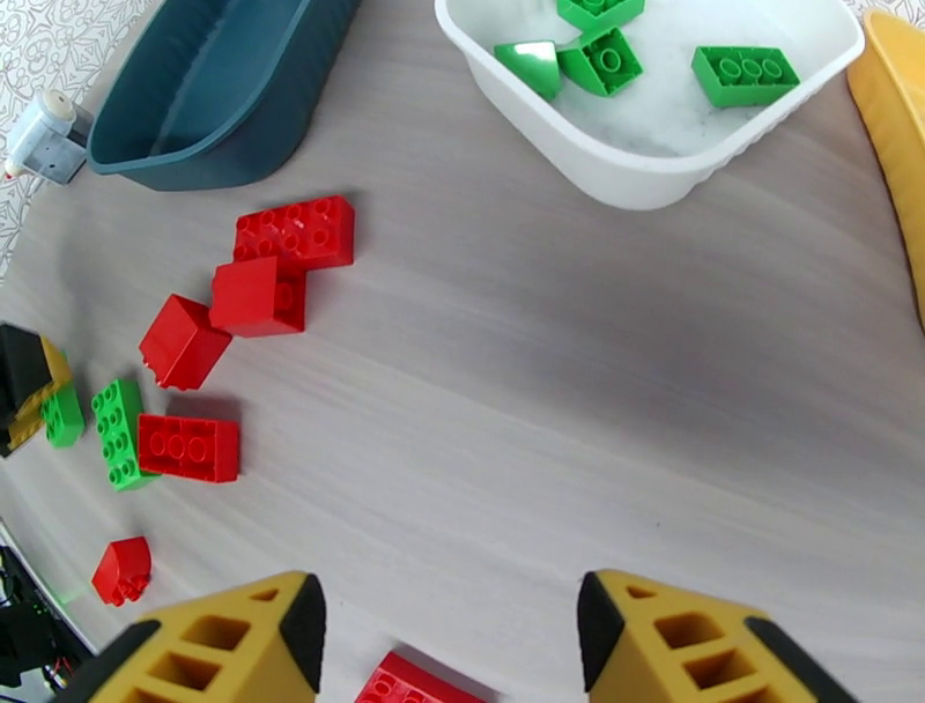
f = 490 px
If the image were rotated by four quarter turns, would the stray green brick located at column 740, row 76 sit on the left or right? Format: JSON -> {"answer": "right"}
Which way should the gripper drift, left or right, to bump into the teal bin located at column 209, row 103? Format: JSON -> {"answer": "left"}
